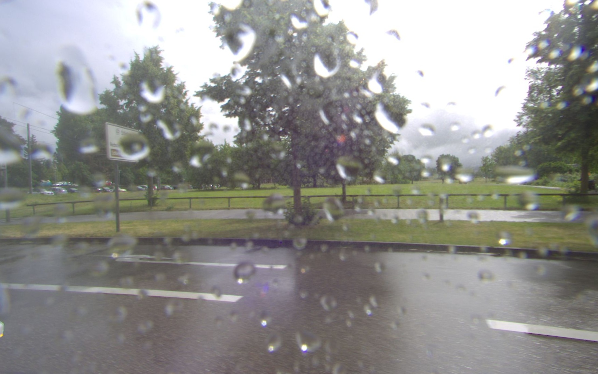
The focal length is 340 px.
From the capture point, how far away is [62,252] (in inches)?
313

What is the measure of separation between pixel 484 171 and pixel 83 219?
75.7 metres

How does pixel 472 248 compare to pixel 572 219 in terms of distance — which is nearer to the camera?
pixel 472 248

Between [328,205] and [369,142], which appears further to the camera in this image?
[328,205]

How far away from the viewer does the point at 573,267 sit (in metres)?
5.92

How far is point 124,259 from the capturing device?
7136mm

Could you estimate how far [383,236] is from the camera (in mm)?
9152

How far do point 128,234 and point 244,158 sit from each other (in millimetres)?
39816

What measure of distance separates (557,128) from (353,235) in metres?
6.04

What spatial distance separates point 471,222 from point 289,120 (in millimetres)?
7226

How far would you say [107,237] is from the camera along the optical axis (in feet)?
32.7

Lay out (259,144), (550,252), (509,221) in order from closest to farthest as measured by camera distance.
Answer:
(550,252) < (509,221) < (259,144)

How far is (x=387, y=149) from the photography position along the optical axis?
62.2 feet

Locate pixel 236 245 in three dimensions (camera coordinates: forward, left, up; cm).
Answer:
(904, 167, -152)

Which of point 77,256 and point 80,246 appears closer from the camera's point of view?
point 77,256

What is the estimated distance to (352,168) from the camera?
1781 cm

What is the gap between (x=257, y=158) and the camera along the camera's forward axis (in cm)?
5154

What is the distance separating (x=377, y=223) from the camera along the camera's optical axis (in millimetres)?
11929

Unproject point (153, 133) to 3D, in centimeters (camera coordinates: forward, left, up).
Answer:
(2000, 863, 308)

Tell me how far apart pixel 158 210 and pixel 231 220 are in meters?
6.76

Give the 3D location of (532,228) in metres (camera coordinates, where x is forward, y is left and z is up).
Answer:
(10.16, -7.12, -1.23)

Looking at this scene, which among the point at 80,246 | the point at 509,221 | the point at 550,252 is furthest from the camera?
the point at 509,221

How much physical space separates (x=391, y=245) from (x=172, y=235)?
6.19 meters
